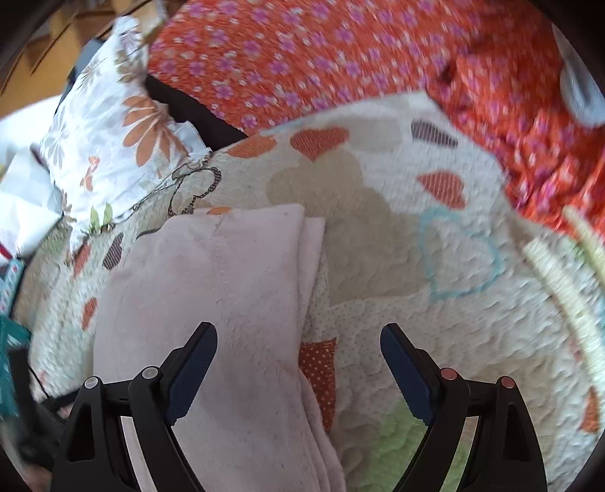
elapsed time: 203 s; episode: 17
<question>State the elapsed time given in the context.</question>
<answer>203 s</answer>
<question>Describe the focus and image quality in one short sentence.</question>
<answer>The image is somewhat soft, with blur toward the edges.</answer>
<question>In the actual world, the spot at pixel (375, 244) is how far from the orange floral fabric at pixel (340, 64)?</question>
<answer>35.9 cm</answer>
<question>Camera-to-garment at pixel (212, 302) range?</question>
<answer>16.1 cm</answer>
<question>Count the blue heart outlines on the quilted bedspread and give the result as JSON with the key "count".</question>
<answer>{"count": 1}</answer>
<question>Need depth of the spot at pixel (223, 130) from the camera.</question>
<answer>39.7 cm</answer>
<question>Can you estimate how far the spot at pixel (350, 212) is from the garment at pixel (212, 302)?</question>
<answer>15.1 cm</answer>
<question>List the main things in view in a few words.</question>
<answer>Folded pale pink cloth, quilted bedspread, red floral fabric, floral pillow, black gripper fingers</answer>
